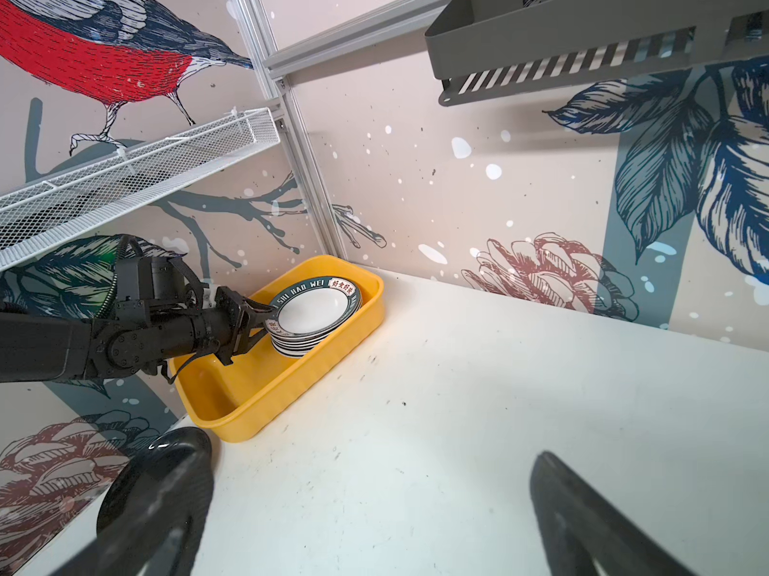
Where along the depth axis is the plastic bin near 247,404, counting from the camera? Report lengths in millimeters. A rough figure will do. Number only. Answer: 436
Before grasping the plastic bin near 247,404, does the gripper need to go left? Answer yes or no. Answer: yes
